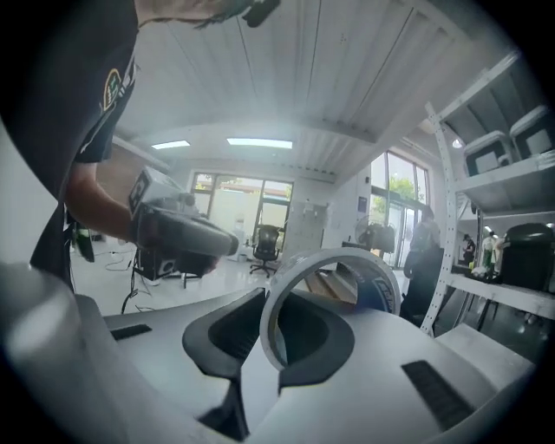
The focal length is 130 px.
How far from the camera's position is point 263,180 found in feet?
11.759

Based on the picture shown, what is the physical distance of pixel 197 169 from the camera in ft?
11.242

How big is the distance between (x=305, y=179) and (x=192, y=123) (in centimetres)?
282.0

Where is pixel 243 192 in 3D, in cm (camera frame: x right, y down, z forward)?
(-98.9, -84.4, 359.1)

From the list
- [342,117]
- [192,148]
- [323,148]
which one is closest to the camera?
[342,117]

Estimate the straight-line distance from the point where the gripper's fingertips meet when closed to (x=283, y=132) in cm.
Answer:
259.5

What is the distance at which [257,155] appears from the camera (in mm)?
3015

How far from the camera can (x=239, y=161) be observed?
135.04 inches

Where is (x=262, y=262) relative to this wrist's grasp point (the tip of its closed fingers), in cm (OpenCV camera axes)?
(-38.9, 92.4, 306.1)

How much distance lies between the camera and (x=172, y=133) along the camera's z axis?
2075 millimetres

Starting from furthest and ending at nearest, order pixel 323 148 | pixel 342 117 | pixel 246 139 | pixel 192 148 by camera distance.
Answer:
pixel 192 148 > pixel 323 148 > pixel 246 139 > pixel 342 117

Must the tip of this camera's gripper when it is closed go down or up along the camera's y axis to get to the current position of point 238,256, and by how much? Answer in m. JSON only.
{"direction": "down", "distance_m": 0.791}

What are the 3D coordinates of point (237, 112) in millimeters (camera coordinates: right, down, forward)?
(-642, -1727, 1649)

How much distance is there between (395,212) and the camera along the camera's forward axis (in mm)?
3264

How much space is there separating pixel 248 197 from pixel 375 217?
3628 mm

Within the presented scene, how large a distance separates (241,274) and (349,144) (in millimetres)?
3224

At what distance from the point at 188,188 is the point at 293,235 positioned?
3311mm

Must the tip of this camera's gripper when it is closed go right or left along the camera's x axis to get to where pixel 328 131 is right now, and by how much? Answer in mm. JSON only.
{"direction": "right", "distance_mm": 744}

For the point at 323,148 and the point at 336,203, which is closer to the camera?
the point at 323,148

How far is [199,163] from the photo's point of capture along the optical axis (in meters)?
3.425

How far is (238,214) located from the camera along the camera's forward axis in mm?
3207

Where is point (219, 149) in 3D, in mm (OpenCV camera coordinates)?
(-1441, -1808, 2845)

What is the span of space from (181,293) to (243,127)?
2.794 meters

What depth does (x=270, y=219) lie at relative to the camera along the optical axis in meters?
3.598

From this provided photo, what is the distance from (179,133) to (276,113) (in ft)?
7.124

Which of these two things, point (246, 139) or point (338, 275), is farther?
point (338, 275)

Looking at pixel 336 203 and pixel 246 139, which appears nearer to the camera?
pixel 246 139
